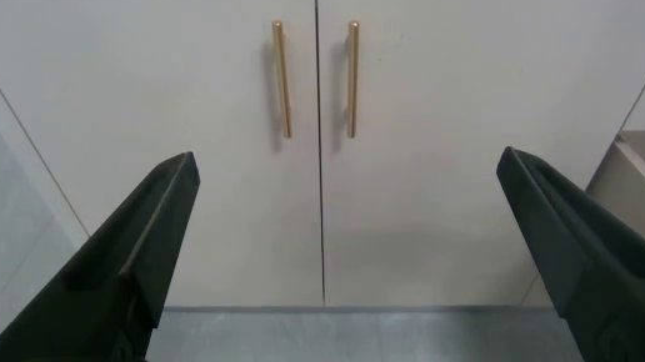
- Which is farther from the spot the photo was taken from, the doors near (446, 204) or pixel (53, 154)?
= doors near (446, 204)
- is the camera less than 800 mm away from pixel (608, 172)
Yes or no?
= yes
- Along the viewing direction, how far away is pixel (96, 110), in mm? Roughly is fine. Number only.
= 481
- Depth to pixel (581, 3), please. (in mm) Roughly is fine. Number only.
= 411
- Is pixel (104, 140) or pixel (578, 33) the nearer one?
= pixel (578, 33)
